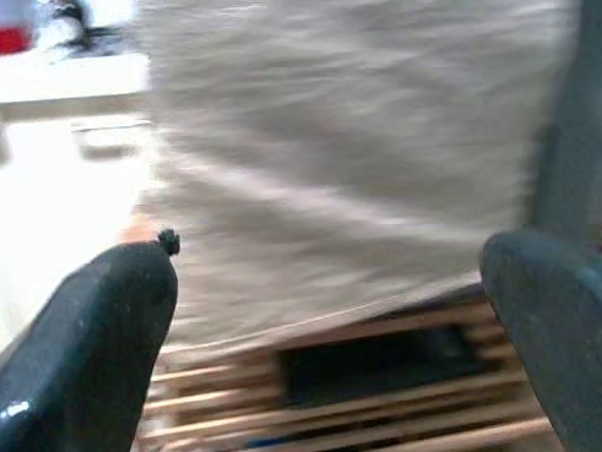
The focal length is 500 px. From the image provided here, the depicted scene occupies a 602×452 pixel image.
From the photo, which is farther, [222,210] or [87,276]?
[222,210]

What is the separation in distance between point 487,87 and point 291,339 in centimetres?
25.0

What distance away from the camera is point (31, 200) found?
831 millimetres

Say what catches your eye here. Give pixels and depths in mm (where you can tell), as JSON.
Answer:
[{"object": "wooden slatted rack", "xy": [385, 402]}, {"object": "beige cloth", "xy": [348, 94], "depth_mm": 333}]

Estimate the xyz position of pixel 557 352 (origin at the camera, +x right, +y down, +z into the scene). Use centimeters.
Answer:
(4.0, 2.0, 7.9)

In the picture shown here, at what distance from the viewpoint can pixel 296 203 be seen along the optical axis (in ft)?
1.173

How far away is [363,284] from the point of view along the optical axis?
0.404 metres

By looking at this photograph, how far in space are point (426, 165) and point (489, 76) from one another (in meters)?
0.081

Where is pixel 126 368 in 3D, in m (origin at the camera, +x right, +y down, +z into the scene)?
(-0.027, 0.022, 0.078)

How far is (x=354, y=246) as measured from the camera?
0.387 meters

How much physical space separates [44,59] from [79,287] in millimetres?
1032

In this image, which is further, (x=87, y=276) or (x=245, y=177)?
(x=245, y=177)

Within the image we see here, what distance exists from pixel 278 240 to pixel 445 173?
14.2 cm

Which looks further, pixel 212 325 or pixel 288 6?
pixel 212 325

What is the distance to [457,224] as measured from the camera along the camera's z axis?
1.367 ft

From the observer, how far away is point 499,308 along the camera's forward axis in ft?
0.323

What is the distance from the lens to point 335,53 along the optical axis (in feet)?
1.044

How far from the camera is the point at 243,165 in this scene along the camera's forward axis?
0.335m
